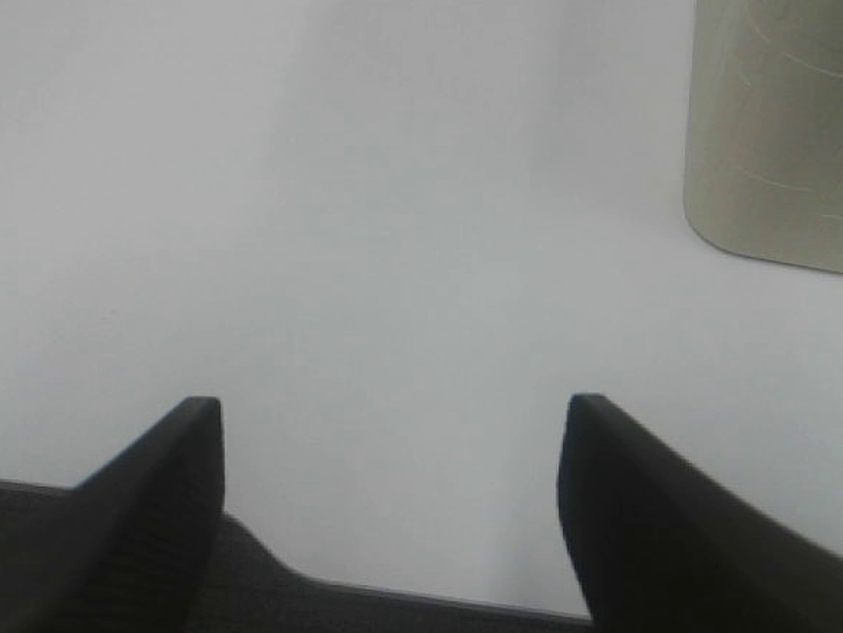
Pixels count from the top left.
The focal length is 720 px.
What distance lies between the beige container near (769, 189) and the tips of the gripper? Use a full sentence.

The separation between the fingertips and the beige container measures 0.286 m.

